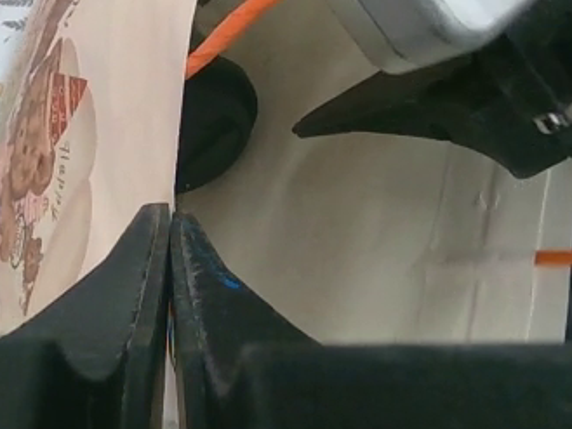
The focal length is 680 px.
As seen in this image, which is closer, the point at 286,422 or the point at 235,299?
the point at 286,422

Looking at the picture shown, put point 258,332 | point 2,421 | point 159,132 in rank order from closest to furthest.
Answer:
point 2,421
point 258,332
point 159,132

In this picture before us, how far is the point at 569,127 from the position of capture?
0.167 m

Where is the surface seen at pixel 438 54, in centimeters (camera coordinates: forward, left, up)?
(11.3, -2.4, 2.6)

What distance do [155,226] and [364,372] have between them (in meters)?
0.096

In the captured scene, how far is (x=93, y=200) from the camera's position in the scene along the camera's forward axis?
15.6 cm

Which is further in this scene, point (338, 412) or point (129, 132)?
point (129, 132)

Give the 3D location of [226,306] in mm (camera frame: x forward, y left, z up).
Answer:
(92, 8, -12)

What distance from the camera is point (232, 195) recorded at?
0.355 m

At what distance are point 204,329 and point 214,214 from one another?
0.884ft

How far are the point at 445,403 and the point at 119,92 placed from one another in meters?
0.126

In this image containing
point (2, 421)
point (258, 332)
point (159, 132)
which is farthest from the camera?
point (159, 132)

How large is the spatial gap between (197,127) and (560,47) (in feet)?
0.620

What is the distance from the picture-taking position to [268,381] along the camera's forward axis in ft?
0.112

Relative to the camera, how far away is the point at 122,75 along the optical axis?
0.477ft

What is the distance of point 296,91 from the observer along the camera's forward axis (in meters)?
0.353

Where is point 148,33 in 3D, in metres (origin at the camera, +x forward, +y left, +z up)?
(0.136, 0.028, 0.037)

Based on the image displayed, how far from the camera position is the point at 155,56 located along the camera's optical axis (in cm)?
13.5

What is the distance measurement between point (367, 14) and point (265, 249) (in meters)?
0.228

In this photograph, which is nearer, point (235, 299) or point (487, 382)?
point (487, 382)

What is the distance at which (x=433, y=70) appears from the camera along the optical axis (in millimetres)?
207

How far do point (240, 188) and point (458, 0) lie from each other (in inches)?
10.29

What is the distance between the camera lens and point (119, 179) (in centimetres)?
14.8
